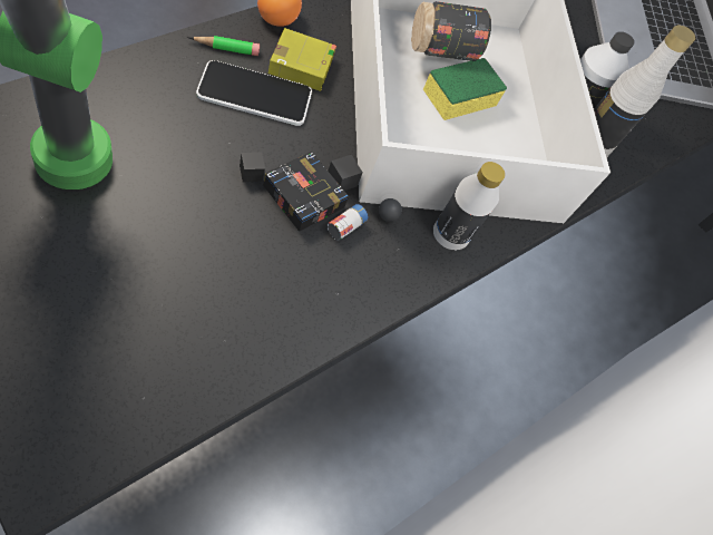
what is distance of the phone at (254, 93) to the camera
Roughly is fine.

Approx. 38 inches

I need to know if pixel (622, 58) is closer than 60 inches to the camera. True or false?

True

Nearer to camera: pixel (499, 29), or the box at (305, 191)?

The box at (305, 191)

